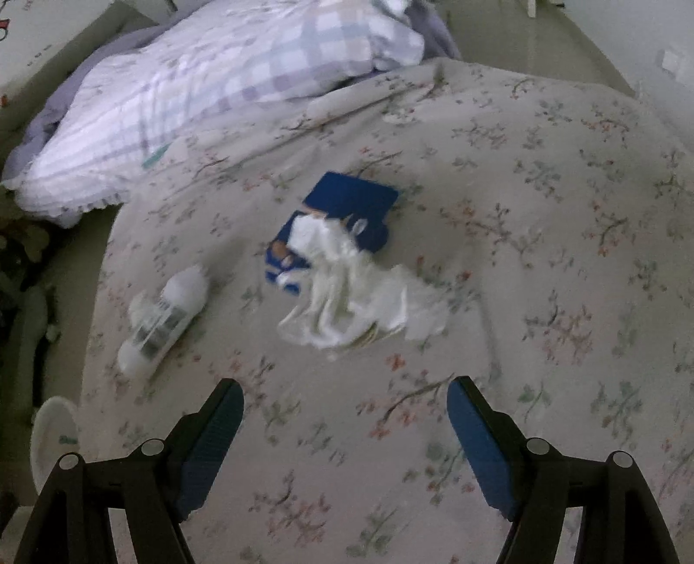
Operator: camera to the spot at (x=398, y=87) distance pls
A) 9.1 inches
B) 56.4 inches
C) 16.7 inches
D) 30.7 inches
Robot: A) 9.1 inches
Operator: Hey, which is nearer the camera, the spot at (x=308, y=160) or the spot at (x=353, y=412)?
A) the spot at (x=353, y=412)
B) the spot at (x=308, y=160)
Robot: A) the spot at (x=353, y=412)
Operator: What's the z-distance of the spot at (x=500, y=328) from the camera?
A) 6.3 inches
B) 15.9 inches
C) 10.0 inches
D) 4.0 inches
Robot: A) 6.3 inches
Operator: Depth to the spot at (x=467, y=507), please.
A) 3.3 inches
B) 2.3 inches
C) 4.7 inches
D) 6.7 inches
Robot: C) 4.7 inches
